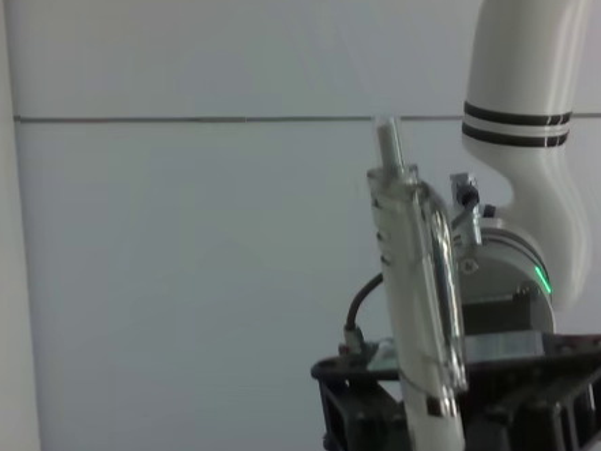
the spot at pixel column 168, row 229 distance from viewpoint (millimeters) ... 805
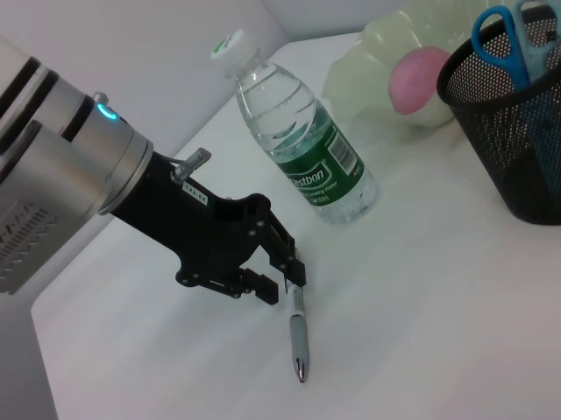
the bottle located at column 307, row 144 distance from viewpoint (millimeters) ... 408
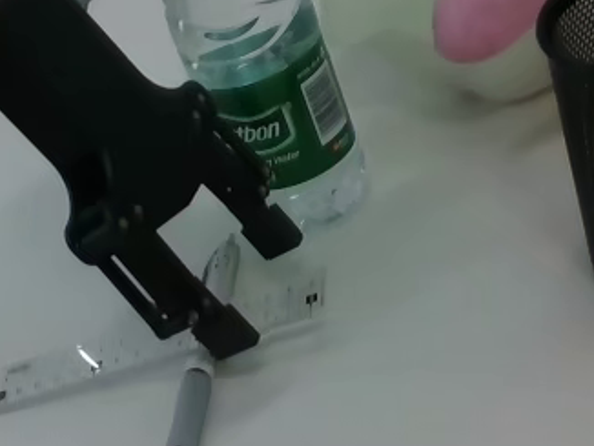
the spot at pixel column 498, row 228 distance from viewpoint (millimeters) ... 457
